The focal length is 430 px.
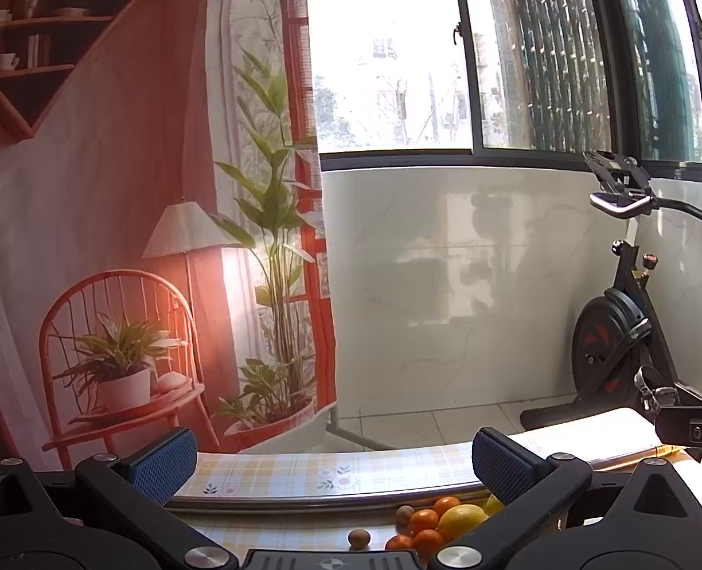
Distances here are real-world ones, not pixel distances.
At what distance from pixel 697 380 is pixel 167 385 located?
1631 mm

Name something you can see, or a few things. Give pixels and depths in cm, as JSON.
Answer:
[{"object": "exercise bike", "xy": [628, 332], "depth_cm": 117.6}, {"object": "metal rod", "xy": [330, 500], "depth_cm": 53.2}, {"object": "printed backdrop", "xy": [83, 229], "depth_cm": 80.0}, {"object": "small brown fruit", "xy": [358, 539], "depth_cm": 46.7}]

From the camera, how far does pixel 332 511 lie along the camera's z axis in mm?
529

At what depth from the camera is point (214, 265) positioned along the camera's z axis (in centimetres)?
106.3

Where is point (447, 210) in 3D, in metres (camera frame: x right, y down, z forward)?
(0.357, -0.279, 1.553)

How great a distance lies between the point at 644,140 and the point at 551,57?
57.0 cm

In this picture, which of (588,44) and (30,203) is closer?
(30,203)

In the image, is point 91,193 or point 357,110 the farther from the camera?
point 357,110

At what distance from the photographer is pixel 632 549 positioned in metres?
0.050

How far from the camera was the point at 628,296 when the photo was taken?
1.215 metres

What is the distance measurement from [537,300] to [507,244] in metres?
0.271

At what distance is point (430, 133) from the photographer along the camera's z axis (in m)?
1.630

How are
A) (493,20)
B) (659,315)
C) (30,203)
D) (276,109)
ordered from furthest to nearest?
(493,20), (659,315), (276,109), (30,203)

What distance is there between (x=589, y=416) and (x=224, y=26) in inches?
69.46

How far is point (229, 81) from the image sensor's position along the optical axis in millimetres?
1028

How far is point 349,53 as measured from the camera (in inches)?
60.26

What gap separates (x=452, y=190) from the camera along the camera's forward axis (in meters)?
1.536

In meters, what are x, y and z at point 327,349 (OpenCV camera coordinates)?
(-0.078, 0.210, 1.392)
